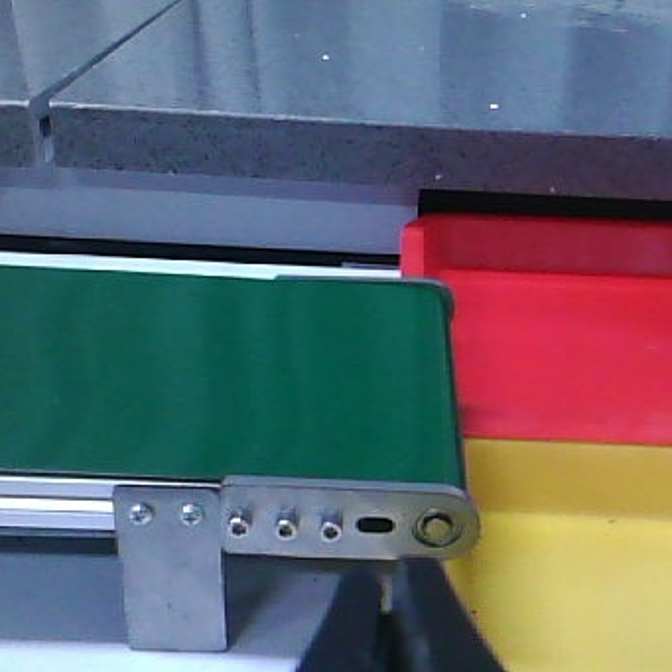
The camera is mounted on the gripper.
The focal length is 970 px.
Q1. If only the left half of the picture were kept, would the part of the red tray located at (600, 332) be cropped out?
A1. yes

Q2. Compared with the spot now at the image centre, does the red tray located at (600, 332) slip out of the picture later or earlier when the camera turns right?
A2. later

